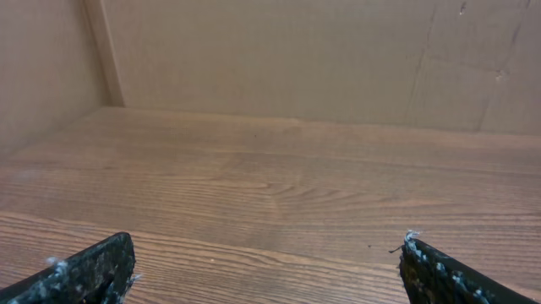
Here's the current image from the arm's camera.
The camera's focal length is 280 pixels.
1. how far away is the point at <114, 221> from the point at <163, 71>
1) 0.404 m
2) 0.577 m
1
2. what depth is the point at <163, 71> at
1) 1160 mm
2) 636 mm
2
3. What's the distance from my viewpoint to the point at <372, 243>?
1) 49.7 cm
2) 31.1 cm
2
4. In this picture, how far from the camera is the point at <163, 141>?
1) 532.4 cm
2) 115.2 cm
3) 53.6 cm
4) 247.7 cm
3
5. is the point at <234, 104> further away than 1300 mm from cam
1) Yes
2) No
2
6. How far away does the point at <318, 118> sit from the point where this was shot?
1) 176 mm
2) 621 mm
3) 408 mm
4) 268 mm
2
